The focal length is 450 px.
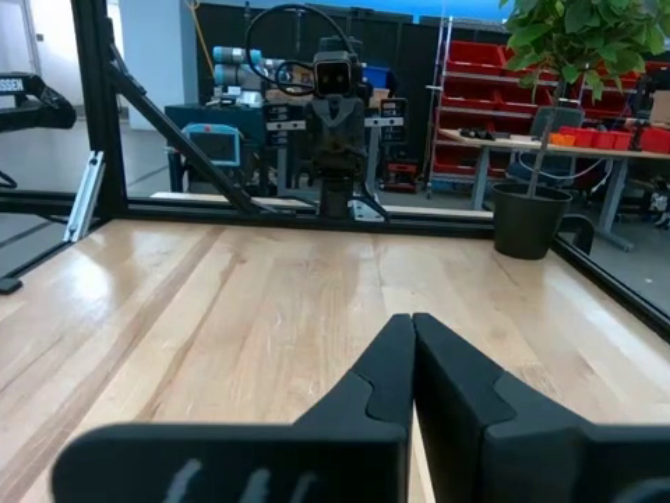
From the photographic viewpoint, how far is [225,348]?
1.358ft

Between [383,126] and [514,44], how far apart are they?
0.645ft

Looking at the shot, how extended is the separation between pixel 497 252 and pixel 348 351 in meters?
0.380

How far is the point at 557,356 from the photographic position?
16.62 inches

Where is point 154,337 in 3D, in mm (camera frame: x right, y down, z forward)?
(-166, 80, 426)

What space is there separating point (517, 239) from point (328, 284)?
0.990ft

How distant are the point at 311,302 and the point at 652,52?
0.517 metres

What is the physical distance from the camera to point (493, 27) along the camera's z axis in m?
3.629

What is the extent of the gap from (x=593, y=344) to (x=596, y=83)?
0.355 meters

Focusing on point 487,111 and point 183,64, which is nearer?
point 487,111

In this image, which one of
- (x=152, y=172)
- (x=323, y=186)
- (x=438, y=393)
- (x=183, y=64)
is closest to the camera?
(x=438, y=393)

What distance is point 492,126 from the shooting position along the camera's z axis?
3.660m

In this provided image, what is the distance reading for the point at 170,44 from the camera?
13.084ft

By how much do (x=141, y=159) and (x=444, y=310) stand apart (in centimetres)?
358.6

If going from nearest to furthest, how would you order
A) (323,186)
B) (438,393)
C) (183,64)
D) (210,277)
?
1. (438,393)
2. (210,277)
3. (323,186)
4. (183,64)

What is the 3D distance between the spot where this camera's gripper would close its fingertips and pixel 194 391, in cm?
29.3

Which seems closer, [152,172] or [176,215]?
[176,215]

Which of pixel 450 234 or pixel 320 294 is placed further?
pixel 450 234

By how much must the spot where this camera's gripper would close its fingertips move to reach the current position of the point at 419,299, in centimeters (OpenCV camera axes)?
(8.3, 3.7, 41.8)

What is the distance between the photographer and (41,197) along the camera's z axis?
77.3 cm

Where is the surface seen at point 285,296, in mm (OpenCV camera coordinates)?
(-55, 52, 519)

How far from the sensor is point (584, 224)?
2.392ft

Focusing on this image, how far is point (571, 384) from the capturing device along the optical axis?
1.249 feet

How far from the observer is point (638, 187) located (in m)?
3.454

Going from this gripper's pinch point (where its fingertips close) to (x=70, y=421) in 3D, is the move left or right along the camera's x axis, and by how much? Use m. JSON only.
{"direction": "left", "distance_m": 0.201}

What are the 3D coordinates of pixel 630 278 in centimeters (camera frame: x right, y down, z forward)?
(182.5, 16.8, 264.7)

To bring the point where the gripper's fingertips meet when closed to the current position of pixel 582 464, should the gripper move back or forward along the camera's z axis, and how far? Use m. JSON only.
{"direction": "back", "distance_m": 0.074}
